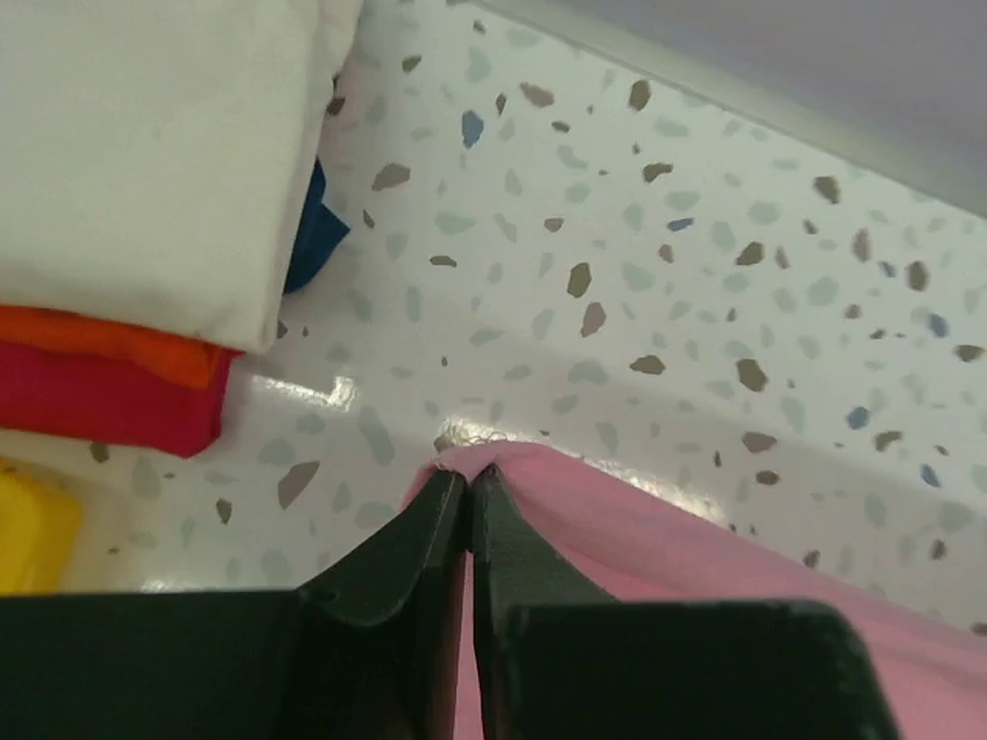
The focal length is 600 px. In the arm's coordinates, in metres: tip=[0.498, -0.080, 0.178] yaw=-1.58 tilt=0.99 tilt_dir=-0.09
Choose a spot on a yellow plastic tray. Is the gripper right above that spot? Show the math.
Yellow plastic tray: pixel (39, 517)
Going straight down, the gripper lands at: (440, 466)
Offset right in the picture ≈ -0.169 m
Offset up in the picture ≈ -0.023 m
Picture right, in the arm's axes = (cos(yaw), sin(yaw)) = (cos(-1.58), sin(-1.58)) = (-0.009, -1.000)
Picture up, in the arm's axes = (-sin(yaw), cos(yaw)) = (1.000, -0.009)
Move = offset right × picture right + offset up × picture up = -0.169 × (-0.009, -1.000) + (-0.023) × (1.000, -0.009) = (-0.021, 0.169) m
New position = tip + move = (0.498, -0.080) + (-0.021, 0.169) = (0.477, 0.089) m
Length of the move = √((-0.021)² + 0.169²) = 0.170 m
Lined up (within 0.02 m)? 0.170 ≥ 0.02, so no
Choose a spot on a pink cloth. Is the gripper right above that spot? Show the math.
Pink cloth: pixel (642, 548)
Going straight down, the gripper lands at: (440, 466)
Offset right in the picture ≈ 0.105 m
Offset up in the picture ≈ -0.042 m
Picture right, in the arm's axes = (cos(yaw), sin(yaw)) = (cos(-1.58), sin(-1.58)) = (-0.009, -1.000)
Picture up, in the arm's axes = (-sin(yaw), cos(yaw)) = (1.000, -0.009)
Move = offset right × picture right + offset up × picture up = 0.105 × (-0.009, -1.000) + (-0.042) × (1.000, -0.009) = (-0.043, -0.105) m
New position = tip + move = (0.498, -0.080) + (-0.043, -0.105) = (0.455, -0.185) m
Length of the move = √((-0.043)² + (-0.105)²) = 0.113 m
Lined up (within 0.02 m)? 0.113 ≥ 0.02, so no
